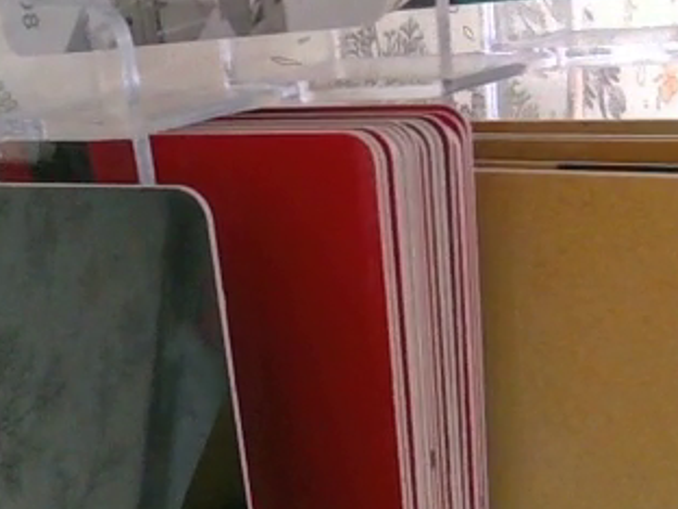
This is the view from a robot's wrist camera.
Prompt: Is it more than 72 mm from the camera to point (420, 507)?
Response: yes

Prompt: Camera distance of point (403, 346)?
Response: about 87 mm

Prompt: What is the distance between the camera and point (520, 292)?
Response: about 101 mm

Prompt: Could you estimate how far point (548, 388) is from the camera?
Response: about 103 mm

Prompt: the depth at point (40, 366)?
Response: about 94 mm

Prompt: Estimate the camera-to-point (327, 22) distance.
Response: about 86 mm

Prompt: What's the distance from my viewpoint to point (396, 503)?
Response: about 91 mm

